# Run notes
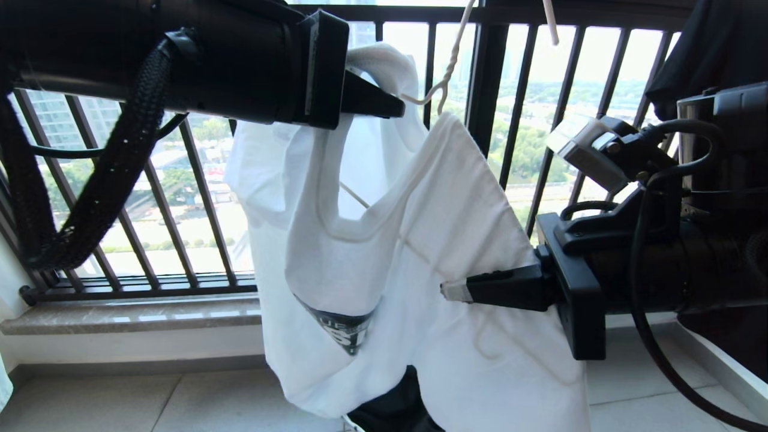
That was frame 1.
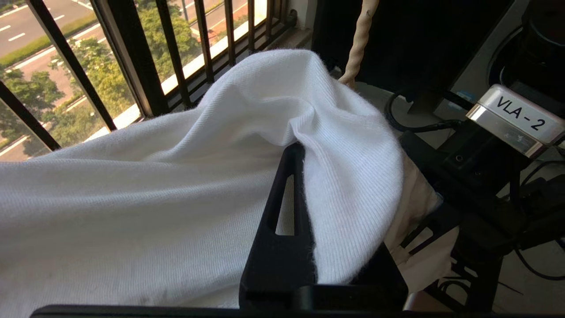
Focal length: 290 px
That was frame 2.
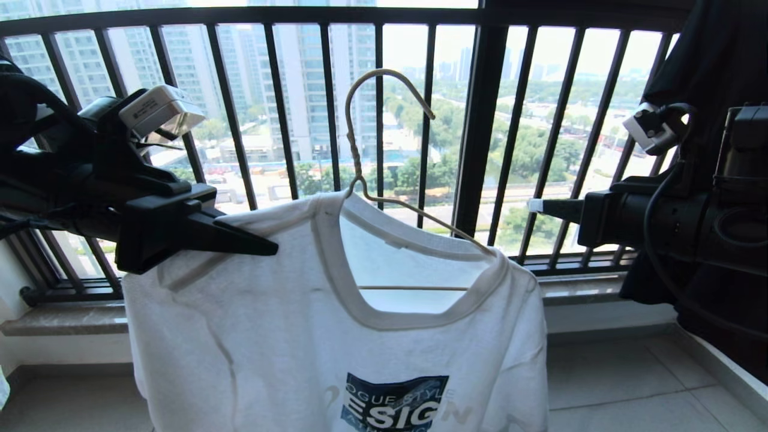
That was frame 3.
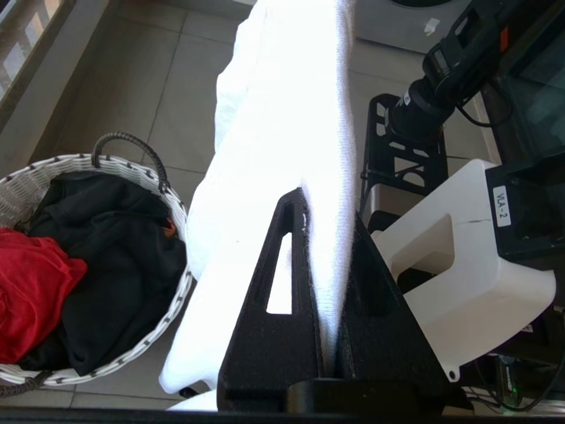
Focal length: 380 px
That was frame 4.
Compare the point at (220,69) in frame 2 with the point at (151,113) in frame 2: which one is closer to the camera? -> The point at (151,113) in frame 2.
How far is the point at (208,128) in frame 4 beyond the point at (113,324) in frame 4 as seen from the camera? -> Roughly 60.9 centimetres.
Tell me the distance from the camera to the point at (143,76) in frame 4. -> Roughly 121.6 centimetres.
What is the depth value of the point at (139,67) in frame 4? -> Roughly 122.9 centimetres.
